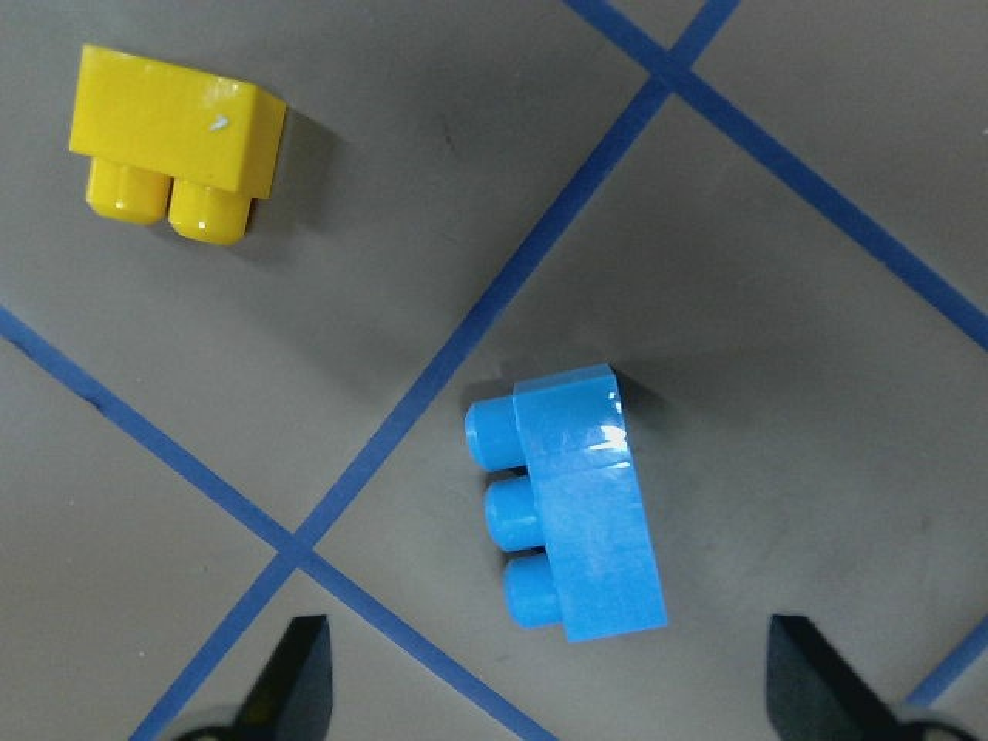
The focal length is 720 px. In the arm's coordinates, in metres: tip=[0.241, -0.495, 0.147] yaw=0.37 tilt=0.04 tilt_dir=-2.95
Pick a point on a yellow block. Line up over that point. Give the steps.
Yellow block: pixel (156, 122)
Spot straight below the gripper: (545, 508)
Error right in the image ≈ -0.130 m
Error up in the image ≈ 0.136 m
Image right, in the arm's axes = (cos(yaw), sin(yaw)) = (cos(0.37), sin(0.37)) = (0.932, 0.362)
Image up, in the arm's axes = (-sin(yaw), cos(yaw)) = (-0.362, 0.932)
Move = error right × image right + error up × image up = -0.130 × (0.932, 0.362) + 0.136 × (-0.362, 0.932) = (-0.170, 0.080) m
Target = tip + move = (0.241, -0.495) + (-0.170, 0.080) = (0.071, -0.415) m
Distance to move = √((-0.170)² + 0.080²) = 0.188 m
Lined up before moving (within 0.02 m)? 0.188 ≥ 0.02, so no
